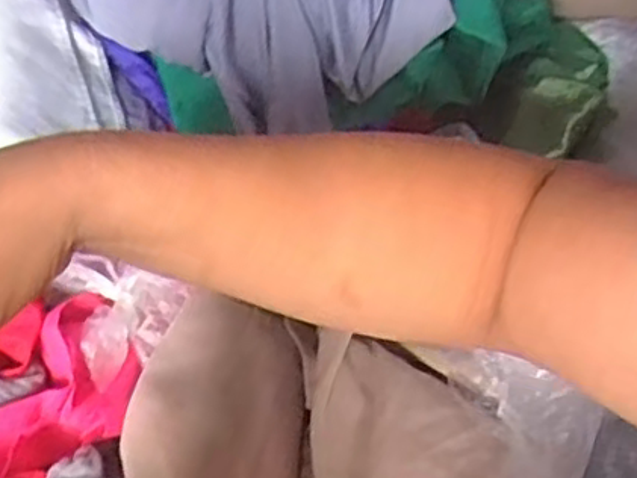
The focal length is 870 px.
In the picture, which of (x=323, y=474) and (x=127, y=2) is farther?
(x=127, y=2)

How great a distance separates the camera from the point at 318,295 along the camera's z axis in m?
0.37

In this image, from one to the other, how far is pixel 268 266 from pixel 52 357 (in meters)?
0.41

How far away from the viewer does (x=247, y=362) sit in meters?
0.61

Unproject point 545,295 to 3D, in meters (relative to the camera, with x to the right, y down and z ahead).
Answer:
(0.088, 0.022, 0.355)

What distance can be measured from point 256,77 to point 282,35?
0.109 feet

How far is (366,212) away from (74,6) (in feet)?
1.51

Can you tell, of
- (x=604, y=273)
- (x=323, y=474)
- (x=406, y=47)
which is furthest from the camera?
(x=406, y=47)

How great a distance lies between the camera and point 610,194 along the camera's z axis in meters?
0.36

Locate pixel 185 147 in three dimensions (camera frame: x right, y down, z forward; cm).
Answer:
(-5.1, -3.5, 32.7)

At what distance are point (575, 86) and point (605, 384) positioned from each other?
44.3 cm

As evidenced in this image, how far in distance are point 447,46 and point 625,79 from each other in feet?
0.79

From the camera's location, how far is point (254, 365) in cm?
61.1

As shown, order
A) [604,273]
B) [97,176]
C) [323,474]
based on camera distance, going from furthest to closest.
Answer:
1. [323,474]
2. [604,273]
3. [97,176]

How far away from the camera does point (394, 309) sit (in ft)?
1.24

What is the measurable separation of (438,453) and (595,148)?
0.30 m

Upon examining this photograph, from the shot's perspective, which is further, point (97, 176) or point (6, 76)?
point (6, 76)

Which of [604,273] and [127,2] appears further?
[127,2]

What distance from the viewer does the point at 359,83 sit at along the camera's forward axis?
0.62 meters

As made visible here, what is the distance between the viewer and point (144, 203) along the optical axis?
0.31 m

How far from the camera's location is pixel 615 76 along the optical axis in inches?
31.65

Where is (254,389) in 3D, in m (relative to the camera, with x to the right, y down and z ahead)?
(-0.045, 0.105, 0.605)

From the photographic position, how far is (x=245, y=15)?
582mm
